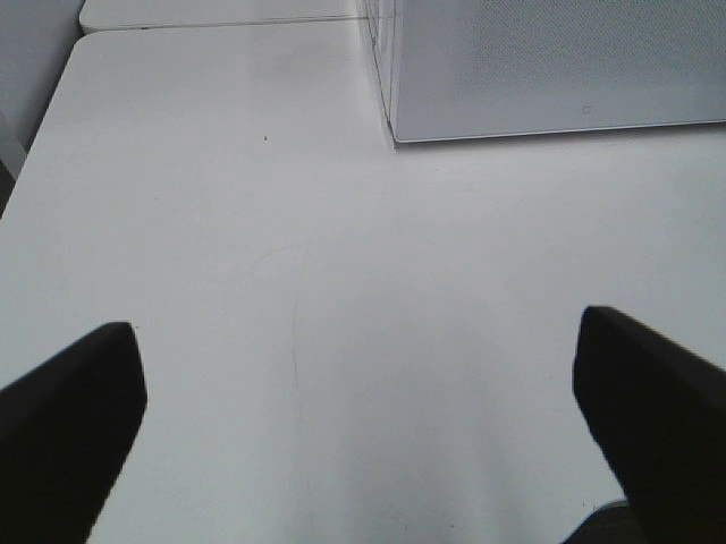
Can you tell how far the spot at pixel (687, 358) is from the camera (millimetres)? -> 94
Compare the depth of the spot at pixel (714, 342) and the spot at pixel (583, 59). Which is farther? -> spot at pixel (583, 59)
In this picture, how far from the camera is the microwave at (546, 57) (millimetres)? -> 470
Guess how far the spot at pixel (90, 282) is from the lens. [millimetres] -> 434
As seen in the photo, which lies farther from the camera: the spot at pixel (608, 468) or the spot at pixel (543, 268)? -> spot at pixel (543, 268)
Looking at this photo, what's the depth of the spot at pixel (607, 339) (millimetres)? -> 107
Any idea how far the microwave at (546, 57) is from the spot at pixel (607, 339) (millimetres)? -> 417
